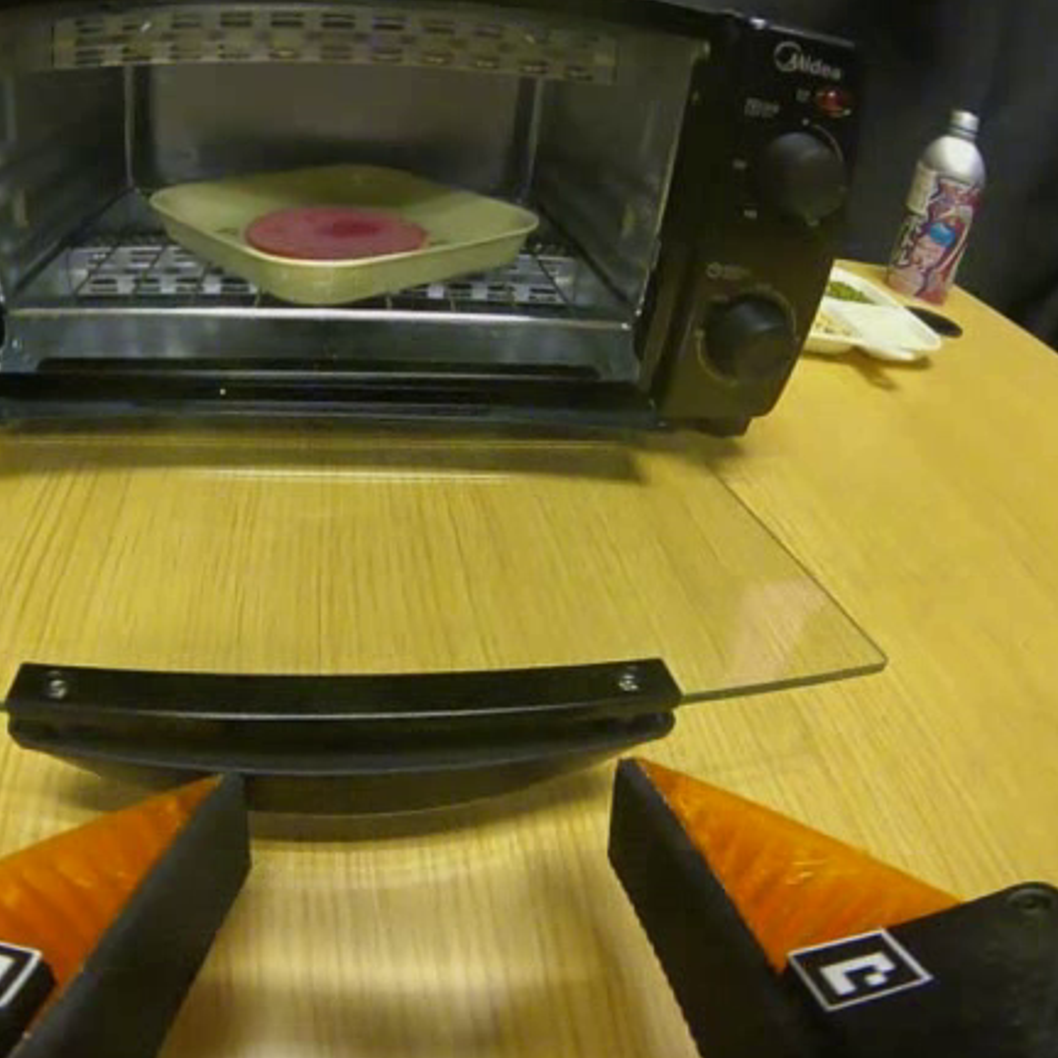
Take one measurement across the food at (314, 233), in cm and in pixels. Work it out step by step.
True size ~ 7.5 cm
Endpoints: (243, 233), (427, 233)
Size in the image = 427 - 243 = 184 px
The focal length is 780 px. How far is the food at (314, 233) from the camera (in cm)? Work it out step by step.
Distance from the camera = focal length * true size / size in the image = 780 * 7.5 / 184 = 31.8 cm
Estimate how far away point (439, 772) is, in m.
0.140
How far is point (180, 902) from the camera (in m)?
0.099
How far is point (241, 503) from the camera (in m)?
0.247
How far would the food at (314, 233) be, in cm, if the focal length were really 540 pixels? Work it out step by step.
Distance from the camera = focal length * true size / size in the image = 540 * 7.5 / 184 = 22.0 cm
